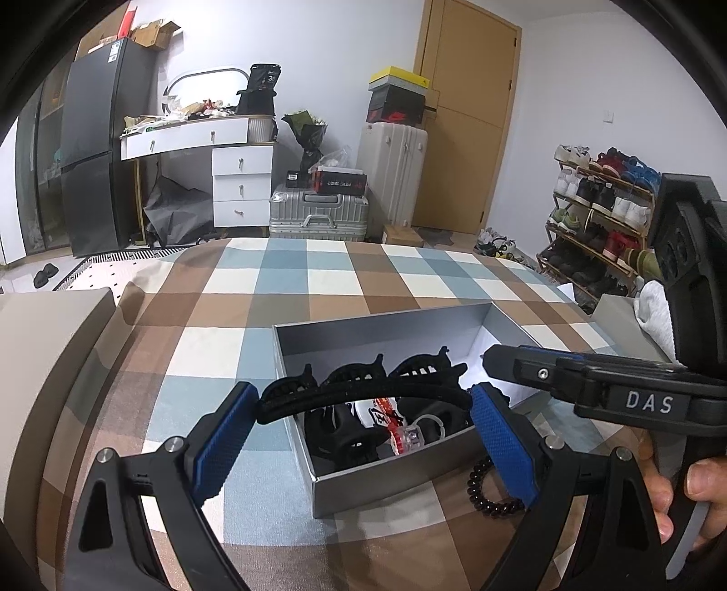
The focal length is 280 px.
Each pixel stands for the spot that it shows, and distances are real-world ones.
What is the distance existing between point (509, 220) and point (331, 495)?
2.30 meters

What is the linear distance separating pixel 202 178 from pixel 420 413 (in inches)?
80.76

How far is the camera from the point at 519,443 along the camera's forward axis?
6.8 cm

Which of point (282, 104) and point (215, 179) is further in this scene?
point (282, 104)

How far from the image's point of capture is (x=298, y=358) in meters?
0.18

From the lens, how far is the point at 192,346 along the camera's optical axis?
21.3 centimetres

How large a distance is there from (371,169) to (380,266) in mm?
1231

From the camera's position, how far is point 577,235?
114.7cm

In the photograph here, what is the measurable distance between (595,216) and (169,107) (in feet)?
8.37

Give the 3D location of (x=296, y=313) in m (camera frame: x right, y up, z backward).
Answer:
(-0.069, -0.003, -0.279)

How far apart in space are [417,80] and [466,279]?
1.48m

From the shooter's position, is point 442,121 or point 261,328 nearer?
point 261,328

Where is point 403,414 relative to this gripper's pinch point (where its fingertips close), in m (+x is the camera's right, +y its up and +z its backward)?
(0.025, -0.031, -0.035)

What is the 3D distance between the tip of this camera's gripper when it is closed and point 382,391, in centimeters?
2.4

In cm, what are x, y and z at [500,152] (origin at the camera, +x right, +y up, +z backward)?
(113.2, 130.4, -185.2)

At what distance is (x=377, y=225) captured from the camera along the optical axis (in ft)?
5.02

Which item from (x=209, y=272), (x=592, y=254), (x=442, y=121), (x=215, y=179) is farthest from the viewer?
(x=442, y=121)

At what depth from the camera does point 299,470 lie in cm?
14.5

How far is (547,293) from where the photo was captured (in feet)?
1.44

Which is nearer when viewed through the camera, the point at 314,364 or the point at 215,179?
the point at 314,364

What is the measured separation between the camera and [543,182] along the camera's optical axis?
1.52 metres

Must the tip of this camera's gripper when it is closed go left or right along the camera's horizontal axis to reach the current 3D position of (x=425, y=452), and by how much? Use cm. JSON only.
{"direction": "right", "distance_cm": 2.7}

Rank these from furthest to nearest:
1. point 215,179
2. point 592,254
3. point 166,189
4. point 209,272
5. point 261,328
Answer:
point 166,189 > point 215,179 > point 592,254 > point 209,272 > point 261,328

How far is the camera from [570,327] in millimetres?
350

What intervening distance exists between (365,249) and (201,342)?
11.93 inches

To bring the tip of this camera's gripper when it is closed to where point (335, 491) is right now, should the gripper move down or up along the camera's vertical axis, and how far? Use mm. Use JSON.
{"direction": "down", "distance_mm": 42}

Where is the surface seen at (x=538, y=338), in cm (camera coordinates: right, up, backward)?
(22.4, -3.6, -30.8)
